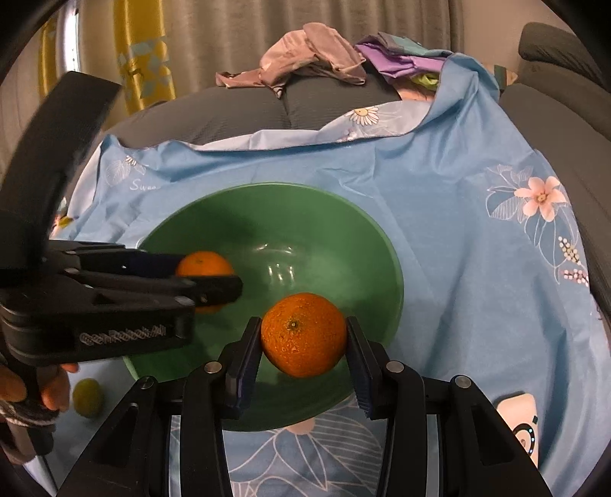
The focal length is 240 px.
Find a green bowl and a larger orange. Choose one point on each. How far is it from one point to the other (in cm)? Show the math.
Green bowl: at (287, 239), depth ≈ 24.8 cm
Larger orange: at (304, 328), depth ≈ 9.8 cm
Offset across the image ≈ 5.6 cm
Depth offset = 24.8 − 9.8 = 15.0 cm
Straight-line distance = √(offset across the image² + depth offset²) = √(5.6² + 15.0²) = 16.0 cm
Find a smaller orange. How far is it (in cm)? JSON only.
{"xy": [202, 263], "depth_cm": 14.8}
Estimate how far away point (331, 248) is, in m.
0.230
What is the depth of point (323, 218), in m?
0.221
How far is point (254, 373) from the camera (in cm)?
8.7
